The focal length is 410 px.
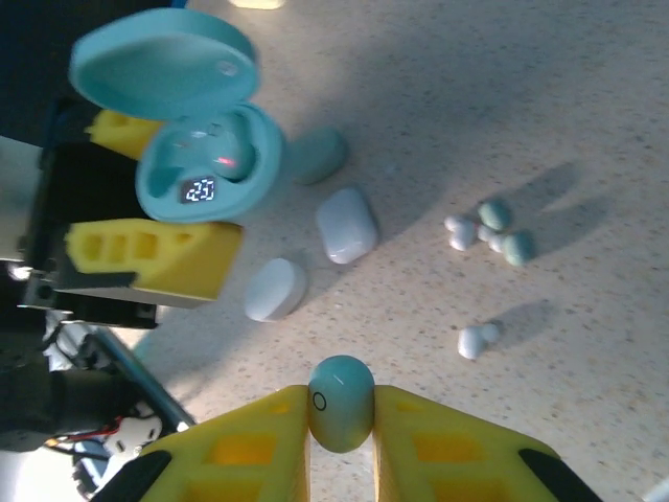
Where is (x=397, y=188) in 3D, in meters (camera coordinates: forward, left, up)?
(0.330, -0.050, 0.053)

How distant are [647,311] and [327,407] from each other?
0.729ft

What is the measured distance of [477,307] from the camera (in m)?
0.27

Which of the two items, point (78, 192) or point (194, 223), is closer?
point (194, 223)

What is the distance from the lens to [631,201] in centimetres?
24.0

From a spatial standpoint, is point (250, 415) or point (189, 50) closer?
point (250, 415)

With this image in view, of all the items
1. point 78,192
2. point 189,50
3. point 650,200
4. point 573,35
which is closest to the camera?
point 189,50

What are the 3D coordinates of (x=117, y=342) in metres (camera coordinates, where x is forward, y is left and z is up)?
(0.483, 0.259, -0.104)

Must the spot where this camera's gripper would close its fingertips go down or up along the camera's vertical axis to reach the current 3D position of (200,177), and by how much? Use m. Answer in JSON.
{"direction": "up", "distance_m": 0.060}

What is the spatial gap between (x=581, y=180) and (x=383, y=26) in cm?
23.5

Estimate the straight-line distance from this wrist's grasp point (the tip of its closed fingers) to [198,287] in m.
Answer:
0.08

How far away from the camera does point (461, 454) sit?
70mm

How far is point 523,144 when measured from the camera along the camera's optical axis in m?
0.28

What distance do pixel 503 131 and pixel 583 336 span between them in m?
0.15

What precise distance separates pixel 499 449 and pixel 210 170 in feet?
0.37

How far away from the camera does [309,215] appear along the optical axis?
0.37 meters

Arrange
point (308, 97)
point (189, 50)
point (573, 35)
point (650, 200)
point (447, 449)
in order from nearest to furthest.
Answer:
point (447, 449), point (189, 50), point (650, 200), point (573, 35), point (308, 97)

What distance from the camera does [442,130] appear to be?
1.051ft

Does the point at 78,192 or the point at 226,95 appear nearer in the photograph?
the point at 226,95

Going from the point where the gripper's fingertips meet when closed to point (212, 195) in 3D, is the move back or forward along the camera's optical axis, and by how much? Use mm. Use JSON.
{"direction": "forward", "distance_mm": 38}

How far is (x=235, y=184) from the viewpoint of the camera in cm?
12.8

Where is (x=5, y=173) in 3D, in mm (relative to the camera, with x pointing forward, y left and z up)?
(166, 136, 34)

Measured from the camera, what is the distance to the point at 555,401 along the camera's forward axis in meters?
0.24

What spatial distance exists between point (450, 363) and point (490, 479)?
22.7cm

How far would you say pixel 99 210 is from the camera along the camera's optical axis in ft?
0.59

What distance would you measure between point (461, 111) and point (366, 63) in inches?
4.59

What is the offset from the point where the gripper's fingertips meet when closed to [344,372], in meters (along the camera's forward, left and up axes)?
(-0.005, 0.000, 0.009)
